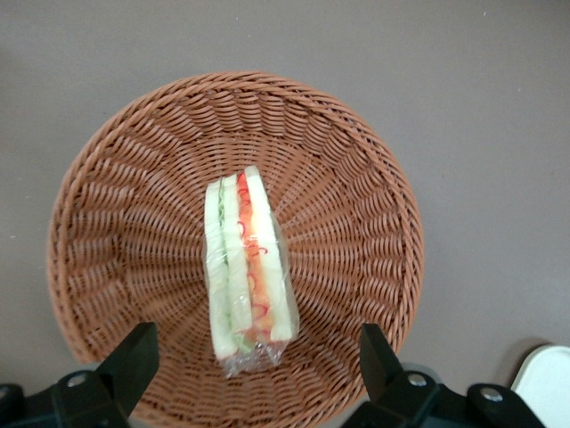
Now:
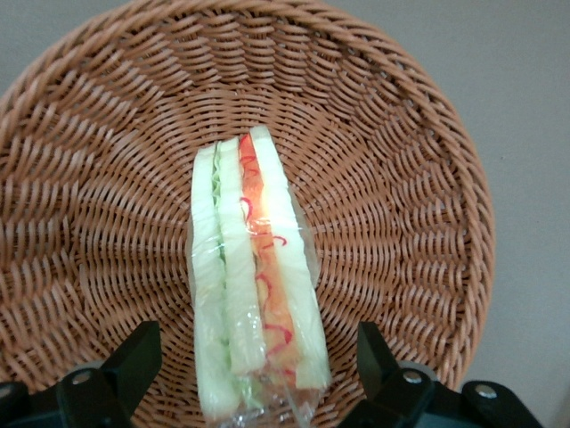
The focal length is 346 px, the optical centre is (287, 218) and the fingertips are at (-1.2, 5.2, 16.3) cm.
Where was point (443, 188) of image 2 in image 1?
[387, 206]
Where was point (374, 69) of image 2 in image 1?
[331, 123]
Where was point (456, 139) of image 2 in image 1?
[392, 172]
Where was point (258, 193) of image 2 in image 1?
[249, 218]
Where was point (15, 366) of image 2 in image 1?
[90, 339]
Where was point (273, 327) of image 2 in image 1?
[257, 305]
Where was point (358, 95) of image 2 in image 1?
[323, 139]
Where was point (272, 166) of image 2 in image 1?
[259, 197]
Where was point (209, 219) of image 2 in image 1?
[217, 237]
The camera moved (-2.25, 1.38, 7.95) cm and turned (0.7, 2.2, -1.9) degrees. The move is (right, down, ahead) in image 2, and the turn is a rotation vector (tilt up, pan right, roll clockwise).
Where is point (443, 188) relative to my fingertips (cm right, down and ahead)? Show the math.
Match in image 1: (387, 206)
Lens distortion: small
With the camera's turn undone = (387, 206) rotated by (-0.7, -2.2, 1.9) degrees = (373, 213)
Parallax in x = 373 − 443 = -70 px
Pixels from centre = 373 − 287 = 86 px
Depth = (focal length × move right − pixels from centre × move ahead) / parallax = (346 × (-2.25) − 86 × 7.95) / (-70) = (-778.5 − 683.7) / (-70) = -1462.2 / (-70) = 20.9 cm
Right of the camera = (x − centre x) × depth / focal length = (443 − 287) × 20.9 / 346 = 9.4 cm
Down from the camera = (y − centre y) × depth / focal length = (188 − 218) × 20.9 / 346 = -1.8 cm
Offset = (right, down, depth) − fingertips = (9.4, -1.8, 20.9) − (-1.2, 5.2, 16.3) = (10.6, -7.0, 4.6) cm
Would closing now pinch that exact spot? no
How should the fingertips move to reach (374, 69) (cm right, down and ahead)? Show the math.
Match in image 1: (331, 123)
Lens distortion: small
With the camera's turn undone = (331, 123) rotated by (-0.7, -2.2, 1.9) degrees = (320, 129)
Parallax in y = 129 − 69 = 60 px
Pixels from centre = 129 − 218 = -89 px
Depth = (focal length × move down − pixels from centre × move ahead) / parallax = (346 × 1.38 − (-89) × 7.95) / 60 = (477.48 − (-707.55)) / 60 = 1185.03 / 60 = 19.8 cm
Right of the camera = (x − centre x) × depth / focal length = (374 − 287) × 19.8 / 346 = 5.0 cm
Down from the camera = (y − centre y) × depth / focal length = (69 − 218) × 19.8 / 346 = -8.5 cm
Offset = (right, down, depth) − fingertips = (5.0, -8.5, 19.8) − (-1.2, 5.2, 16.3) = (6.2, -13.7, 3.5) cm
Would closing now pinch that exact spot? no
